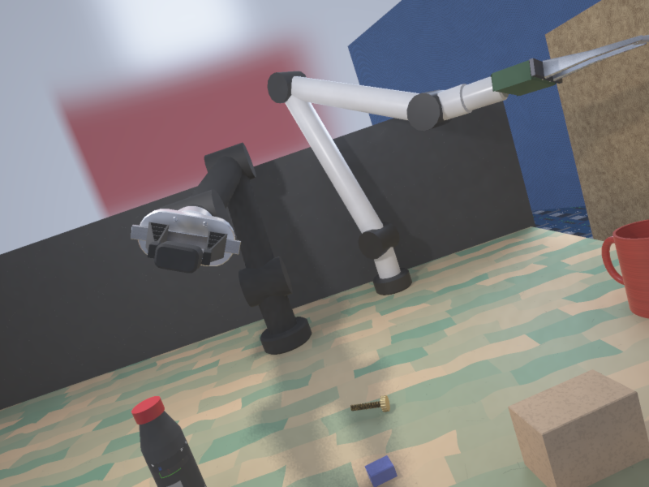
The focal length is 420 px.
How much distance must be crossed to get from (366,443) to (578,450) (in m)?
0.22

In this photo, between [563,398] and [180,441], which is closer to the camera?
[563,398]

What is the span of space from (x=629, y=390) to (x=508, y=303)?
1.215 ft

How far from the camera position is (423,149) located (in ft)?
3.41

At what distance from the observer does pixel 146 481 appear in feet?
1.79

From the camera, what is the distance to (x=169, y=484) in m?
0.43

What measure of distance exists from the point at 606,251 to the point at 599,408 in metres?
0.34

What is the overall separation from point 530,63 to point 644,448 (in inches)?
19.47

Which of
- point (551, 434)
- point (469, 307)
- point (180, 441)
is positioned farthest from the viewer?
point (469, 307)

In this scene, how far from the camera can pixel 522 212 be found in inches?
42.38

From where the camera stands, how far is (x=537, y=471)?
353mm

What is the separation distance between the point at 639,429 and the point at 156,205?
99.7 cm

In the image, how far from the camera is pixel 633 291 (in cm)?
53.0

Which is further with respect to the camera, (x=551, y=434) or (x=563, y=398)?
(x=563, y=398)

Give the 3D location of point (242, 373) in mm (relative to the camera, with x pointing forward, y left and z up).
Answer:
(785, 154, -246)

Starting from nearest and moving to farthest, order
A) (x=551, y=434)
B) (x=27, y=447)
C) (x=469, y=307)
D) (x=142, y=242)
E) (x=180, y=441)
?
(x=551, y=434) < (x=180, y=441) < (x=142, y=242) < (x=469, y=307) < (x=27, y=447)

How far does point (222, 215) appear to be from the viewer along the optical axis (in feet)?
2.12

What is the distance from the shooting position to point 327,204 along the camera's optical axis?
105.0 centimetres

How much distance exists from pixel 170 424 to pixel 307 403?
0.22 metres

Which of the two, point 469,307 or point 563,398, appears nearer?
point 563,398

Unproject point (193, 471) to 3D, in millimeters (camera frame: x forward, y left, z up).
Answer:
(445, 140, -245)

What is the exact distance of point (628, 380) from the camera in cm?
43.2

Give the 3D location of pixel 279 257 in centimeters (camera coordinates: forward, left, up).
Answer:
(82.9, 9.0, -2.8)
